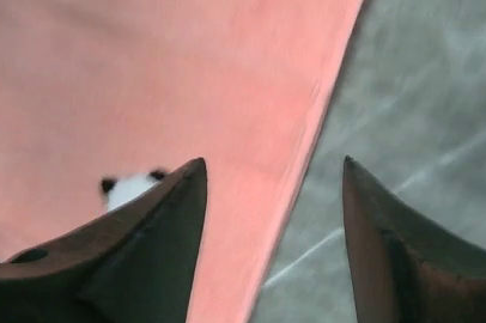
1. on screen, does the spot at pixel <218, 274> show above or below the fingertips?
The spot at pixel <218, 274> appears below the fingertips in the photo.
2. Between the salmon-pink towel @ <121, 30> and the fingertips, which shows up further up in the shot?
The salmon-pink towel @ <121, 30> is further up in the shot.
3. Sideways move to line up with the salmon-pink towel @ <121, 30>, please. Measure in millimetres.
Close to 89 mm left.
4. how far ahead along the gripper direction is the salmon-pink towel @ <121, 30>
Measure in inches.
About 4.7 in, forward only.
